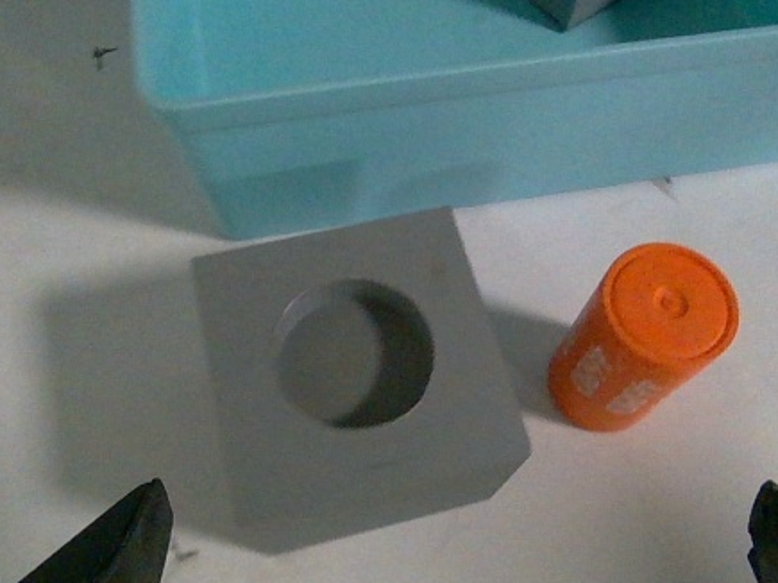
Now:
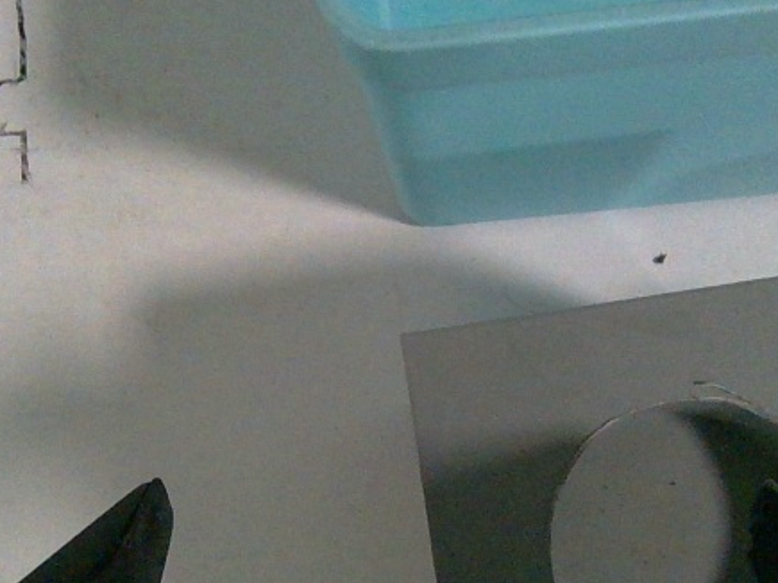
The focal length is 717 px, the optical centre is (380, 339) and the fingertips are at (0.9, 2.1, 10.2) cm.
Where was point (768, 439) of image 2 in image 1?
[393, 302]
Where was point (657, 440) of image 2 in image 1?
[344, 317]
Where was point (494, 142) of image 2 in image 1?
[256, 169]
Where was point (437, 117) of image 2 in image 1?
[216, 151]
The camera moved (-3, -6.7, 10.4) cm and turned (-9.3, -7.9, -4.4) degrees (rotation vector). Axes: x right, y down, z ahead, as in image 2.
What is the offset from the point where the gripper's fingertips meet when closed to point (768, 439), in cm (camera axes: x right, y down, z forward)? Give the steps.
In image 1: (393, 302)
Lens distortion: small
Without the rotation = (393, 302) rotated by (9.3, 7.9, 4.4) degrees = (502, 187)
Disparity in x = 502 - 768 = -266 px
Pixels from centre = 502 - 380 = 122 px
Depth = (focal length · move right - pixels from centre · move ahead) / disparity = (717 · (-3) - 122 · 10.4) / (-266) = (-2151 - 1268.8) / (-266) = -3419.8 / (-266) = 12.9 cm
Right of the camera = (x - centre x) · depth / focal length = (768 - 380) · 12.9 / 717 = 7.0 cm
Down from the camera = (y - centre y) · depth / focal length = (439 - 339) · 12.9 / 717 = 1.8 cm
Offset = (right, down, depth) - fingertips = (7.0, 1.8, 12.9) - (0.9, 2.1, 10.2) = (6.1, -0.3, 2.7) cm
Would the fingertips close on that exact spot? no
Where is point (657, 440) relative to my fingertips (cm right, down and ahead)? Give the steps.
In image 1: (344, 317)
Lens distortion: small
Without the rotation = (344, 317) rotated by (9.3, 7.9, 4.4) degrees = (450, 200)
Disparity in y = 200 - 440 = -240 px
Pixels from centre = 200 - 339 = -139 px
Depth = (focal length · move down - pixels from centre · move ahead) / disparity = (717 · (-6.7) - (-139) · 10.4) / (-240) = (-4803.9 - (-1445.6)) / (-240) = -3358.3 / (-240) = 14.0 cm
Right of the camera = (x - centre x) · depth / focal length = (657 - 380) · 14.0 / 717 = 5.4 cm
Down from the camera = (y - centre y) · depth / focal length = (440 - 339) · 14.0 / 717 = 2.0 cm
Offset = (right, down, depth) - fingertips = (5.4, 2.0, 14.0) - (0.9, 2.1, 10.2) = (4.5, -0.1, 3.8) cm
Would the fingertips close on that exact spot? no
